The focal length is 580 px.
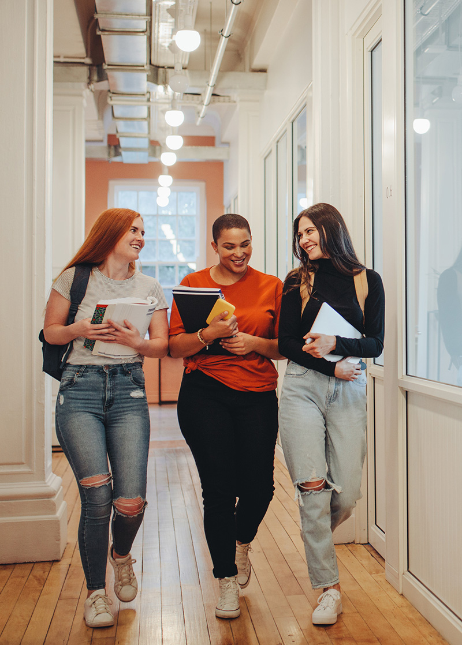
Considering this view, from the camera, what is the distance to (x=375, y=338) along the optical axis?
2068 mm

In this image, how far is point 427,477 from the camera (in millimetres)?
2178

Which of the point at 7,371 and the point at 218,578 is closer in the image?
the point at 218,578

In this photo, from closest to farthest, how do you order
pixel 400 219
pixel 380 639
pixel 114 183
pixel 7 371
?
pixel 380 639, pixel 400 219, pixel 7 371, pixel 114 183

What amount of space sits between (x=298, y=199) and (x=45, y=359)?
9.39ft

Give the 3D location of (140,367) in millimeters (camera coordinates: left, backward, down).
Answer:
(338, -2174, 167)

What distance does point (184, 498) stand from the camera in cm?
372

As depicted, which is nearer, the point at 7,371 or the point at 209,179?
the point at 7,371

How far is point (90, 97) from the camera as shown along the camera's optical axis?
591cm

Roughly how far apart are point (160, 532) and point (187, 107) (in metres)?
6.45

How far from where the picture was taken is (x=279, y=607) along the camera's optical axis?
2250mm

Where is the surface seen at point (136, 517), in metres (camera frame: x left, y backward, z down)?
(0.35, -2.12, 0.71)

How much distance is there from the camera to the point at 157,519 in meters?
3.33

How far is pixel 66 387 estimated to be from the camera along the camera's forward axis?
80.5 inches

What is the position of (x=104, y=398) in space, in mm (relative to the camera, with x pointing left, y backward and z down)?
(448, -2055, 268)

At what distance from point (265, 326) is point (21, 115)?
64.6 inches

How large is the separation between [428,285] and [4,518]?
217cm

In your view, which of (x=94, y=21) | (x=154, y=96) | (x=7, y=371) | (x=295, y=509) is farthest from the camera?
(x=154, y=96)

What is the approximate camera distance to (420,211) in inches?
88.7

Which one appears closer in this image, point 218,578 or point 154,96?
point 218,578

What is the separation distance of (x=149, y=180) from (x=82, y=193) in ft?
11.8

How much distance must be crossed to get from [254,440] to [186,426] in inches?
10.1

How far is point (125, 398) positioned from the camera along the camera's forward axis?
208cm
